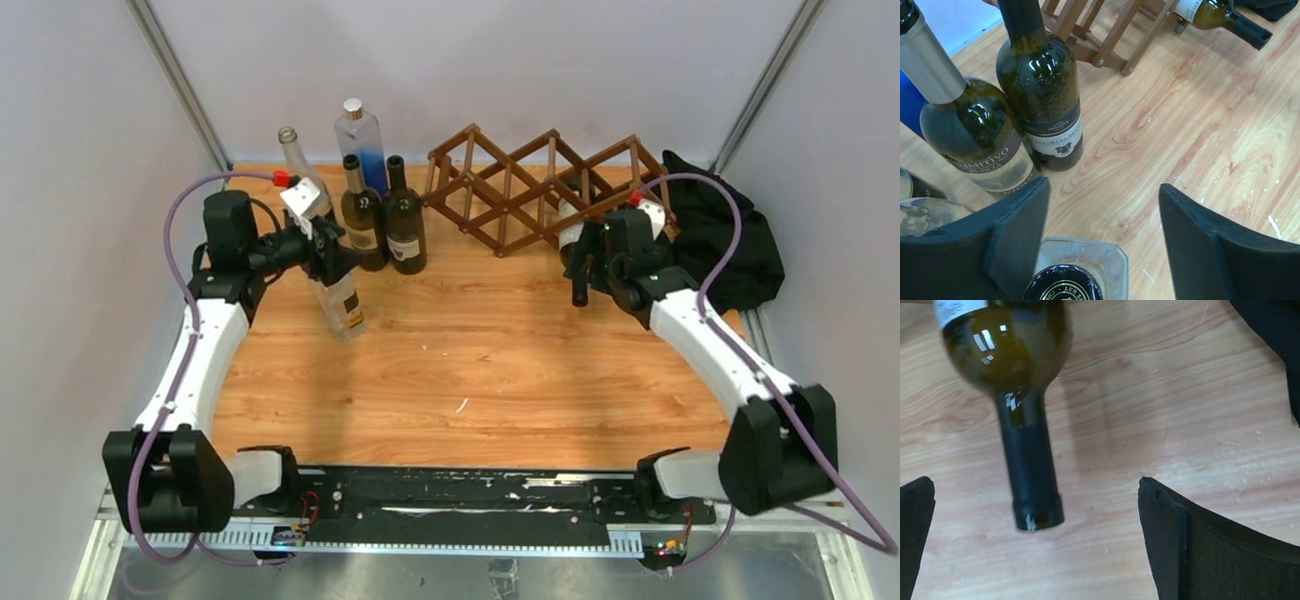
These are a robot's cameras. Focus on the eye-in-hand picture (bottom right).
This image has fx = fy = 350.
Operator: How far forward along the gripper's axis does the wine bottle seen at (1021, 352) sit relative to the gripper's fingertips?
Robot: 6.7 centimetres
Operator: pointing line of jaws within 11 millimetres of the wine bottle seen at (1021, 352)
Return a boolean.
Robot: False
